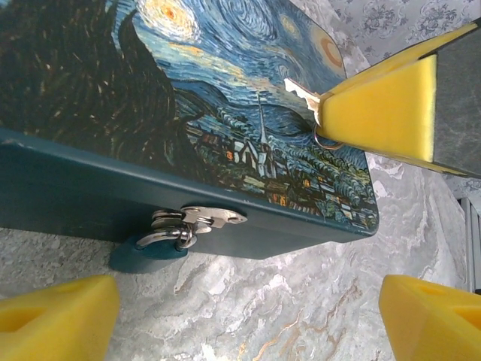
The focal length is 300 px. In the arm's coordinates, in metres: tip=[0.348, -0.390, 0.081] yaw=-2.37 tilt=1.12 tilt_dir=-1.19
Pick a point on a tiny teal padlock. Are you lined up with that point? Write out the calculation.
Tiny teal padlock: pixel (146, 256)
Going straight down, the gripper lands at: (166, 310)
Offset right in the image ~ -0.022 m
Offset up in the image ~ 0.015 m
Image right, in the arm's axes = (cos(yaw), sin(yaw)) = (cos(-2.37), sin(-2.37)) = (-0.717, -0.697)
Image up, in the arm's axes = (-sin(yaw), cos(yaw)) = (0.697, -0.717)
Move = offset right * image right + offset up * image up = -0.022 * (-0.717, -0.697) + 0.015 * (0.697, -0.717) = (0.026, 0.005) m
Goal = tip + move = (0.348, -0.390) + (0.026, 0.005) = (0.374, -0.385) m
Distance to move = sqrt(0.026**2 + 0.005**2) = 0.026 m
Lined up (within 0.02 m)? 0.026 >= 0.02, so no
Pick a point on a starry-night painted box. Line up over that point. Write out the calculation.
Starry-night painted box: pixel (188, 98)
Going straight down, the gripper lands at: (166, 310)
Offset right in the image ~ -0.035 m (measured parallel to the ground, though from here the point appears right of the landing spot)
Offset up in the image ~ 0.048 m
Image right, in the arm's axes = (cos(yaw), sin(yaw)) = (cos(-2.37), sin(-2.37)) = (-0.717, -0.697)
Image up, in the arm's axes = (-sin(yaw), cos(yaw)) = (0.697, -0.717)
Move = offset right * image right + offset up * image up = -0.035 * (-0.717, -0.697) + 0.048 * (0.697, -0.717) = (0.059, -0.010) m
Goal = tip + move = (0.348, -0.390) + (0.059, -0.010) = (0.407, -0.400) m
Distance to move = sqrt(0.059**2 + (-0.010)**2) = 0.060 m
Lined up before moving (within 0.02 m)? 0.060 >= 0.02, so no
